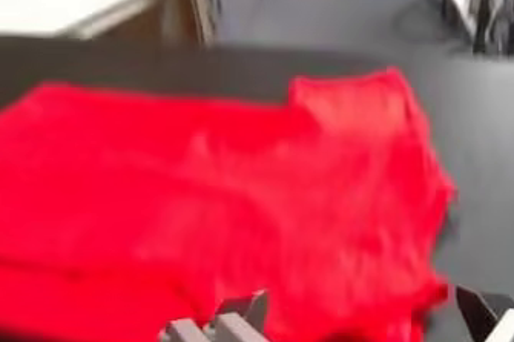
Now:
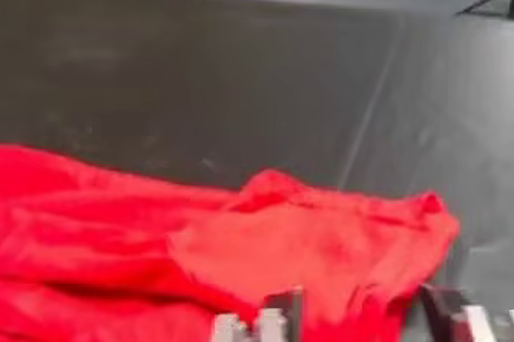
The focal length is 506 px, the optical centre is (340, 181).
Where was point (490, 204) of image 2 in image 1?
[478, 188]
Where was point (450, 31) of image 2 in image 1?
[431, 67]
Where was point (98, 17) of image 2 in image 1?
[128, 64]
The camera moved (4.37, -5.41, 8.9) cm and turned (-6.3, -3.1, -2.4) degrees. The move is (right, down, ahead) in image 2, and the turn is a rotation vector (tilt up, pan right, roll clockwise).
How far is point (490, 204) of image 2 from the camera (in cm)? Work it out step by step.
In image 1: (478, 188)
Lens distortion: small
Without the rotation = (478, 188) rotated by (6.3, 3.1, 2.4) degrees = (509, 138)
Disparity in y = 138 - 204 = -66 px
Pixels from centre = 138 - 181 = -43 px
Depth = (focal length × move down - pixels from centre × move ahead) / disparity = (506 × (-5.41) - (-43) × 8.9) / (-66) = (-2737.46 - (-382.7)) / (-66) = -2354.76 / (-66) = 35.7 cm
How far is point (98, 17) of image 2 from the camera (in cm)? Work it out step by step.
In image 1: (128, 64)
Lens distortion: small
Without the rotation = (128, 64) rotated by (6.3, 3.1, 2.4) degrees = (159, -2)
Disparity in x = 159 - 98 = 61 px
Pixels from centre = 159 - 340 = -181 px
Depth = (focal length × move right - pixels from centre × move ahead) / disparity = (506 × 4.37 - (-181) × 8.9) / 61 = (2211.22 - (-1610.9)) / 61 = 3822.12 / 61 = 62.7 cm
